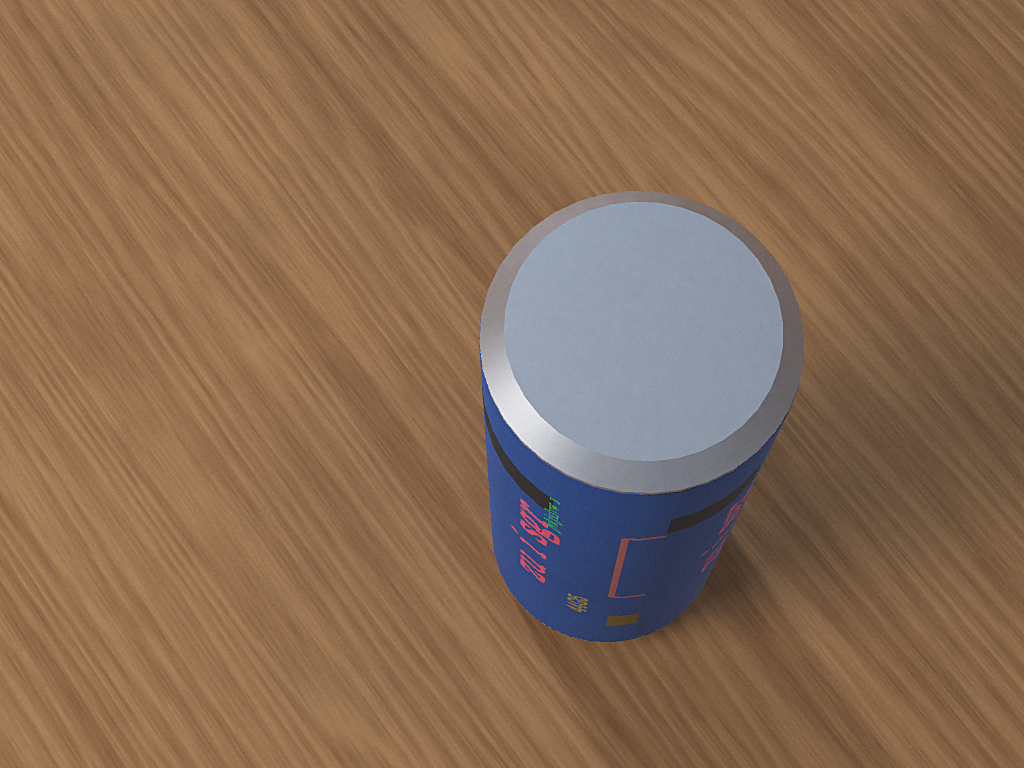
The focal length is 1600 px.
How far is the can seen at (629,405) from me, looking through this camera?
A: 44.9cm
B: 25.3cm
C: 14.2cm
Answer:
B
Say which is nearer to the lens: point (591,258) or point (689,112).
A: point (591,258)
B: point (689,112)
Answer:
A
Under 70cm from the camera, point (636,181)?
A: No
B: Yes
Answer:
B
Check if point (764,399) is closer to camera than point (895,559).
A: Yes
B: No
Answer:
A
